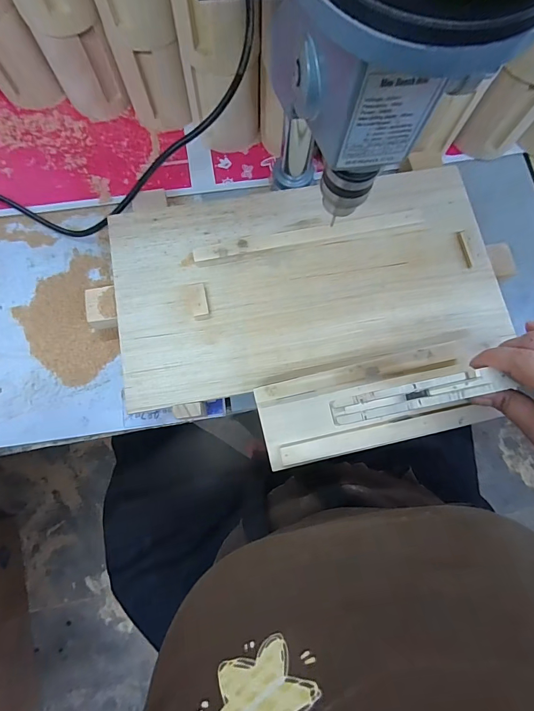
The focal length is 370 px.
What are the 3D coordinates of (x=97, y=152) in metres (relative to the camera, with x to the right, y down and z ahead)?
(-0.204, -0.245, 0.445)

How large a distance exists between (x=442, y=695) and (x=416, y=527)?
0.10 m

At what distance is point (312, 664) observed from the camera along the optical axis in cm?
15.6

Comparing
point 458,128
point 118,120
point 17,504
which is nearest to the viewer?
point 458,128

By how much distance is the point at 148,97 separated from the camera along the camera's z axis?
41.6 centimetres

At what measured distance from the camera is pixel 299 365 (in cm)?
35.9

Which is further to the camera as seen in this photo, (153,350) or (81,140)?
(81,140)

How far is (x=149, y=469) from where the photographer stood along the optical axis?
0.47 m

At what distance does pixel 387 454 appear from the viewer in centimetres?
44.1

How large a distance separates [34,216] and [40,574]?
0.94m

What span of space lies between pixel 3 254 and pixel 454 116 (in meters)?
0.51

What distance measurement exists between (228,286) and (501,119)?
0.35 meters

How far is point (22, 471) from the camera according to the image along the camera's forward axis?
0.99 meters

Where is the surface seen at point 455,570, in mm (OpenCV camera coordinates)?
(97, 110, 191)

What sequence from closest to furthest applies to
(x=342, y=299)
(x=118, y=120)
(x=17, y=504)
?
(x=342, y=299), (x=118, y=120), (x=17, y=504)

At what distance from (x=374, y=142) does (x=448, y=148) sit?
348mm

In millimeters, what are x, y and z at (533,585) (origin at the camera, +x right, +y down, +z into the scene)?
(131, 113, 182)

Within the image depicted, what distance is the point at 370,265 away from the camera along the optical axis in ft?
1.26

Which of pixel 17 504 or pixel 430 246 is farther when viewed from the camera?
pixel 17 504

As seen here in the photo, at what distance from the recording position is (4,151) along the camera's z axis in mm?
442

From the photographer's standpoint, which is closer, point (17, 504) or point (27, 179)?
point (27, 179)

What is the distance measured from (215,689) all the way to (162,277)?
325 millimetres

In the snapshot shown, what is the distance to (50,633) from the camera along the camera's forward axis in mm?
911
